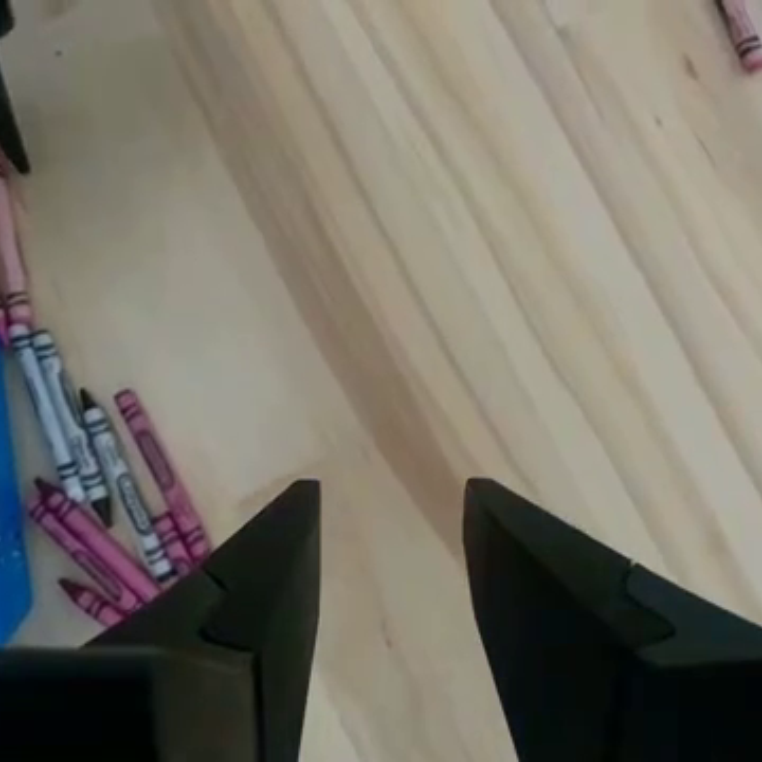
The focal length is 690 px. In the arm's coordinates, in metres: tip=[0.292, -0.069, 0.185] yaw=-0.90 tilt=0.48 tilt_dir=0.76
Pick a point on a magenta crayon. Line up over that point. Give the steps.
Magenta crayon: pixel (180, 509)
Going straight down, the gripper lands at: (374, 482)
Gap right in the image ≈ -0.083 m
Gap up in the image ≈ -0.012 m
Image right, in the arm's axes = (cos(yaw), sin(yaw)) = (cos(-0.90), sin(-0.90)) = (0.622, -0.783)
Image up, in the arm's axes = (-sin(yaw), cos(yaw)) = (0.783, 0.622)
Move = gap right × image right + gap up × image up = -0.083 × (0.622, -0.783) + (-0.012) × (0.783, 0.622) = (-0.061, 0.058) m
Goal = tip + move = (0.292, -0.069) + (-0.061, 0.058) = (0.231, -0.011) m
Distance to move = √((-0.061)² + 0.058²) = 0.084 m
Already lined up (within 0.02 m)? 0.084 ≥ 0.02, so no
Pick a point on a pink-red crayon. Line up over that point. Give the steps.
Pink-red crayon: pixel (81, 593)
Going straight down, the gripper lands at: (374, 482)
Gap right in the image ≈ -0.125 m
Gap up in the image ≈ -0.049 m
Image right, in the arm's axes = (cos(yaw), sin(yaw)) = (cos(-0.90), sin(-0.90)) = (0.622, -0.783)
Image up, in the arm's axes = (-sin(yaw), cos(yaw)) = (0.783, 0.622)
Move = gap right × image right + gap up × image up = -0.125 × (0.622, -0.783) + (-0.049) × (0.783, 0.622) = (-0.116, 0.067) m
Goal = tip + move = (0.292, -0.069) + (-0.116, 0.067) = (0.176, -0.002) m
Distance to move = √((-0.116)² + 0.067²) = 0.134 m
Already lined up (within 0.02 m)? 0.134 ≥ 0.02, so no
